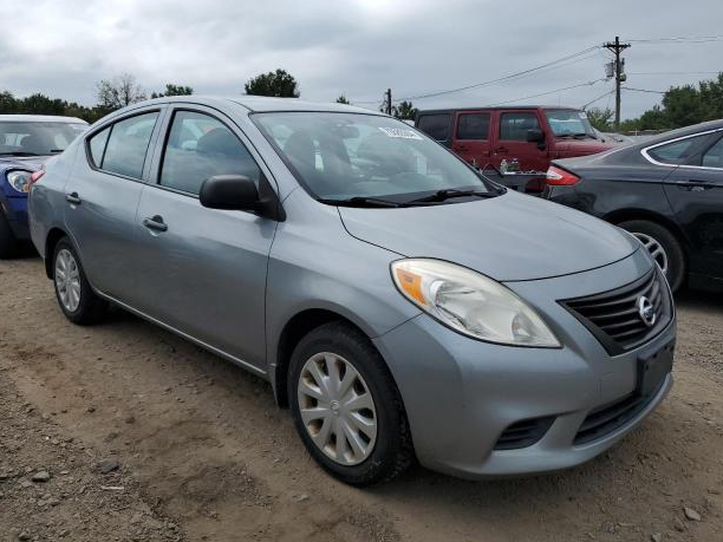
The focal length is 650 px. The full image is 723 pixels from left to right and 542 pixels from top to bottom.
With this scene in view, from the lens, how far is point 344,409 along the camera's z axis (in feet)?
8.46

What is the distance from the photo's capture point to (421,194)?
3.16m

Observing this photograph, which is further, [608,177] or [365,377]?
[608,177]

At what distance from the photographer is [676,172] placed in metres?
5.00

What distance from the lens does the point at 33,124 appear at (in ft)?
26.7

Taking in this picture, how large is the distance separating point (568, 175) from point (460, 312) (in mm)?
3715

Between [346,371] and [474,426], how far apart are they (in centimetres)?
55

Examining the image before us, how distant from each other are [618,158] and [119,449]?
4409 mm

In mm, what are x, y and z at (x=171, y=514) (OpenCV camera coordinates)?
(-734, 942, 2533)

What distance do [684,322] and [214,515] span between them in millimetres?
3637

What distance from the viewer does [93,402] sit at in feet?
11.5

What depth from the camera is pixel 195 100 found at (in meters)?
3.62

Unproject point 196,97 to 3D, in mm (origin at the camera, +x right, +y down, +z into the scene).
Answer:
(-927, -977, 3668)

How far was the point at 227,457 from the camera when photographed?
2949 mm

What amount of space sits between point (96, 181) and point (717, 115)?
232ft

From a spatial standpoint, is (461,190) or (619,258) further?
(461,190)

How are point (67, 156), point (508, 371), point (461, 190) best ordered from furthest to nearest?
1. point (67, 156)
2. point (461, 190)
3. point (508, 371)

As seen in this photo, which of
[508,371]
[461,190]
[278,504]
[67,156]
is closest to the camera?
[508,371]

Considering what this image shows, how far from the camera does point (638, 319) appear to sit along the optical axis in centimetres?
252

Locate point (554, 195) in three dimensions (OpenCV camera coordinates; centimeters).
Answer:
(167, -65, 561)

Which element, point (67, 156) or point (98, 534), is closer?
point (98, 534)

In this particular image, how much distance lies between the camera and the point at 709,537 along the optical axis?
2.37 metres

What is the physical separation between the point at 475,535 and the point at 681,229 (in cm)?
345
